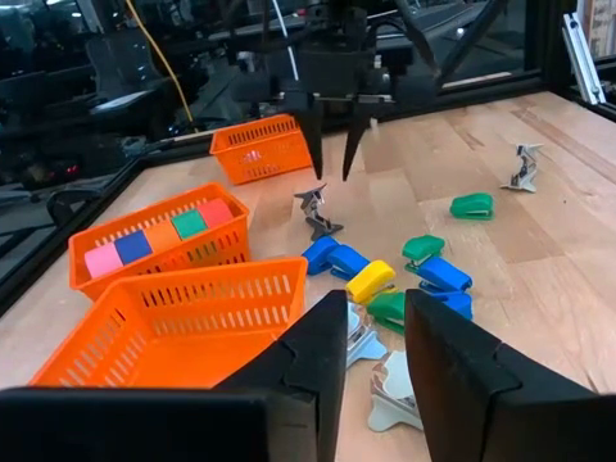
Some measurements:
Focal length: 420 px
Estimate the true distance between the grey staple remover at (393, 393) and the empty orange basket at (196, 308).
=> around 17.3 cm
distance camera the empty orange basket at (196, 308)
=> around 32.2 cm
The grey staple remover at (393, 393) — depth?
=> around 20.7 cm
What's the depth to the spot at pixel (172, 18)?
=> around 264.2 cm
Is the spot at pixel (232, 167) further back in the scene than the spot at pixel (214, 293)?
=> yes
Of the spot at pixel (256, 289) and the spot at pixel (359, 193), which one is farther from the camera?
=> the spot at pixel (359, 193)
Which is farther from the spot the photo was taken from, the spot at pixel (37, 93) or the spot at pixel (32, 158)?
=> the spot at pixel (32, 158)
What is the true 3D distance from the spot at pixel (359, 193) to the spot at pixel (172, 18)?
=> around 264.9 cm
